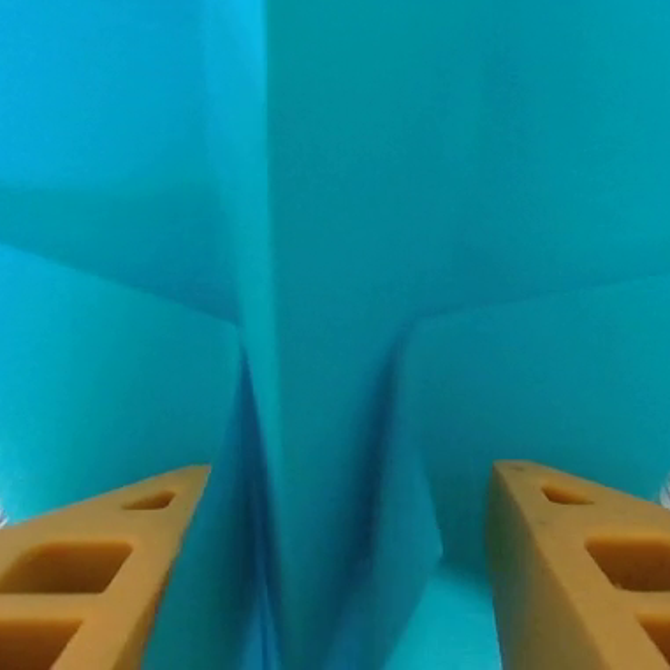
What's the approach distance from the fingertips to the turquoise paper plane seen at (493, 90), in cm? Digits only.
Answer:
3.0
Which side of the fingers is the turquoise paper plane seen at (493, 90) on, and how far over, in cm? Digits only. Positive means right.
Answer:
1.9
